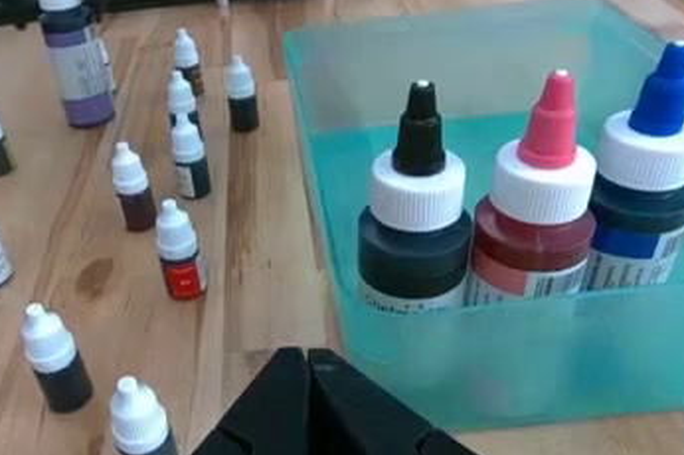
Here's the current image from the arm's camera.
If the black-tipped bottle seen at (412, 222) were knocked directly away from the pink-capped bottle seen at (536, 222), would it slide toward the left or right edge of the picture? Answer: left
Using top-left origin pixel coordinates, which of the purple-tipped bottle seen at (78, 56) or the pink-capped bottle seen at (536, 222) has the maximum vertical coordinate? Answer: the pink-capped bottle
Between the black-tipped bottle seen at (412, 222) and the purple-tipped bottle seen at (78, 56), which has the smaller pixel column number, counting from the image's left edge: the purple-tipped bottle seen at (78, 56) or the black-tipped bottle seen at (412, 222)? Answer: the purple-tipped bottle
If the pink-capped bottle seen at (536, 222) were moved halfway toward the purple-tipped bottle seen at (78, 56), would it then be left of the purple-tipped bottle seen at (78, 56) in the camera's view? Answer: no
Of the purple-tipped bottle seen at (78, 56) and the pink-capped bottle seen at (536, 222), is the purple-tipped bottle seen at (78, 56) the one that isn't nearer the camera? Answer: yes
